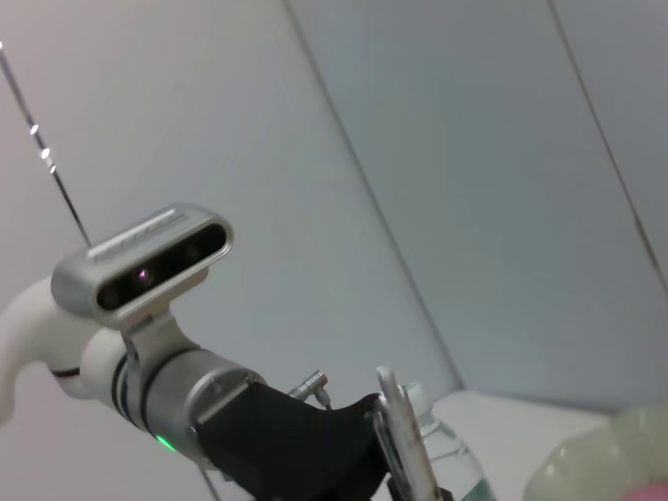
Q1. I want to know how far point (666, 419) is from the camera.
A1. 58.0 centimetres

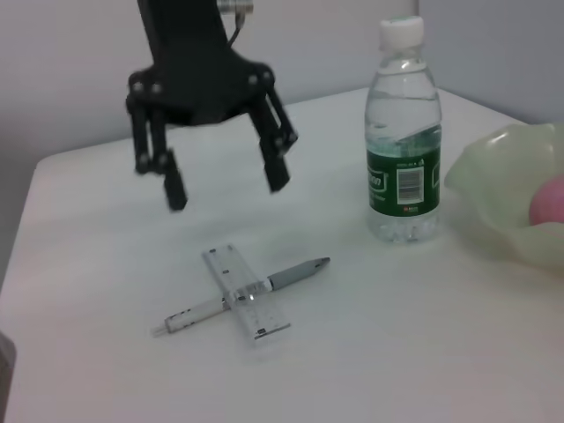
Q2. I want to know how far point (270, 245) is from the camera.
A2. 47.6 centimetres

